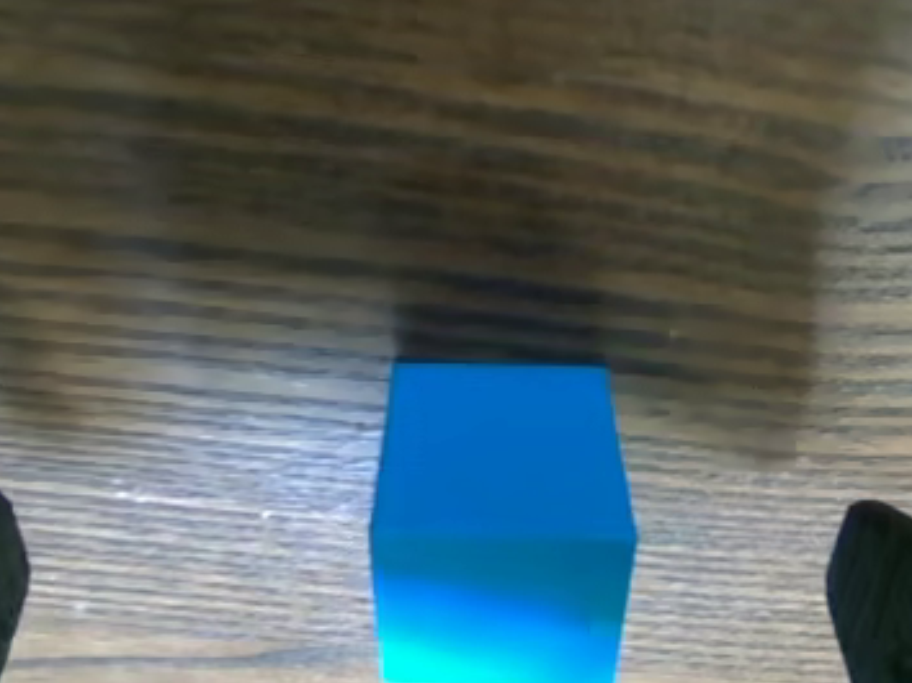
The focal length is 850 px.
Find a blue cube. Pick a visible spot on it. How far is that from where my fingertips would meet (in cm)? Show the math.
Where the fingertips would meet: at (423, 544), depth ~ 9.9 cm
Blue cube: at (503, 534), depth ~ 8.0 cm
Ahead = object depth - fingertip depth = 8.0 - 9.9 = -1.9 cm
Right of the fingertips ~ 0.8 cm
Down from the fingertips ~ -0.7 cm
Distance = sqrt(ahead**2 + right**2 + down**2) = sqrt((-1.9)**2 + 0.8**2 + (-0.7)**2) = 2.2 cm
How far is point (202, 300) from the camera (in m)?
0.100
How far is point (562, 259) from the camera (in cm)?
9.4
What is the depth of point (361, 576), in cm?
12.5
